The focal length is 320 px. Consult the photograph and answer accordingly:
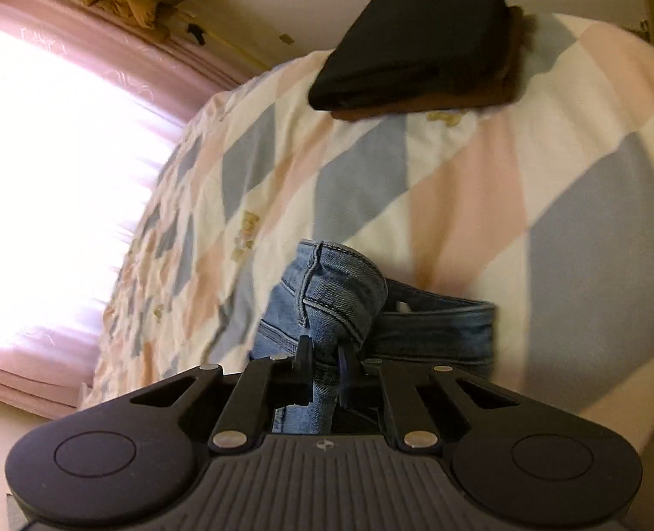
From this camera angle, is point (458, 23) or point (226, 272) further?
point (226, 272)

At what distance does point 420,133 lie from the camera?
31.6 centimetres

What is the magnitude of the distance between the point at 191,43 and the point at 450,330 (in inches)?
79.48

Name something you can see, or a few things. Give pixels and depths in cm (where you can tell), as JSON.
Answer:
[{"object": "quilt", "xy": [458, 187], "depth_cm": 26.3}, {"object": "bright curtained window", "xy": [62, 152]}]

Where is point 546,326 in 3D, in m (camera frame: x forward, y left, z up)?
(0.158, -0.131, -0.036)

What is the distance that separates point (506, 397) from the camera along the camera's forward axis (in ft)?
0.224

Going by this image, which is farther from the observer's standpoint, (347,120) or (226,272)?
(226,272)

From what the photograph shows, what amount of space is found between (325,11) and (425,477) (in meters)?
1.818

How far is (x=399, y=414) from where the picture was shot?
6.5cm

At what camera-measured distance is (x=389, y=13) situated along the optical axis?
30.2cm

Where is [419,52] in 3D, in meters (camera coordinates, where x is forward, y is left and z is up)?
(0.237, -0.083, 0.194)

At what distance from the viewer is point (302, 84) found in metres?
0.502

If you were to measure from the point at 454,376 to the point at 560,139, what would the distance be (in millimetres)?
222

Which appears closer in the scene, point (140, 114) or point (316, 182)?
point (316, 182)

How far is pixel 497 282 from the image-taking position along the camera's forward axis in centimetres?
19.8

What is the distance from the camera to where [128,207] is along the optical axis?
1617mm

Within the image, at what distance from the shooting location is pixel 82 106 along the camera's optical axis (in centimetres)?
125.6

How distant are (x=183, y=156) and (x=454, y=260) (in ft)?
3.311
